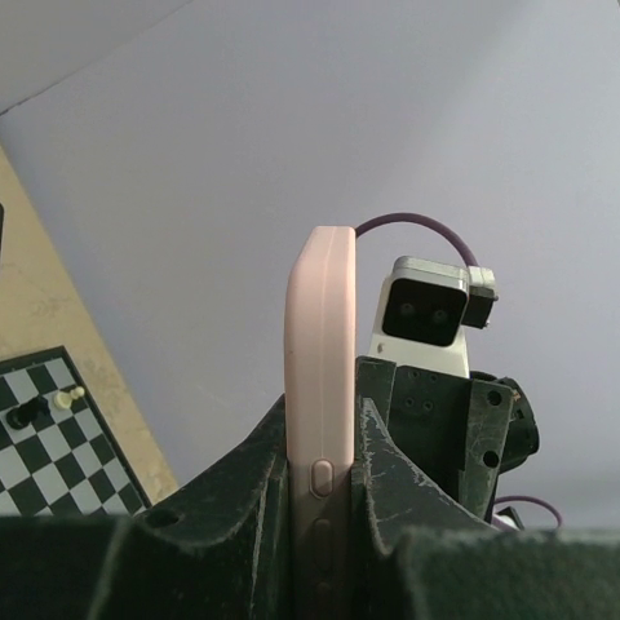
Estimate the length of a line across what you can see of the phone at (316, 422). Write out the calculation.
True size ≈ 1.2 cm
Endpoints: (286, 422), (353, 422)
Size in pixels = 353 - 286 = 67 px
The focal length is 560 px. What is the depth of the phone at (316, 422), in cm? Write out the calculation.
Depth = focal length × true size / size in pixels = 560 × 1.2 / 67 = 10.0 cm
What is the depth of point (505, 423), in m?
0.28
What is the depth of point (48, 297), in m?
0.76
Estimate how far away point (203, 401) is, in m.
0.86
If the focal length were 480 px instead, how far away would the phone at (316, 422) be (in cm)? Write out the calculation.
Depth = focal length × true size / size in pixels = 480 × 1.2 / 67 = 8.6 cm
